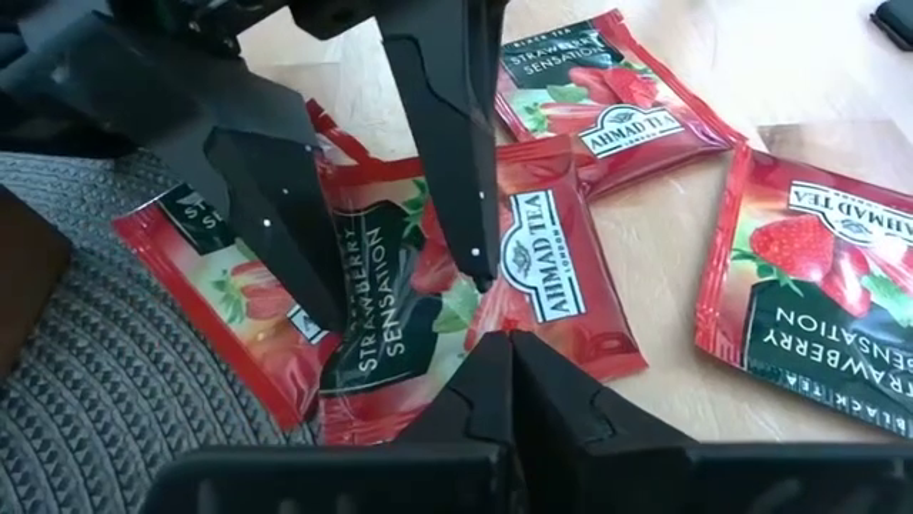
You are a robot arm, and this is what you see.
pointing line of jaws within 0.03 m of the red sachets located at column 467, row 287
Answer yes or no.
yes
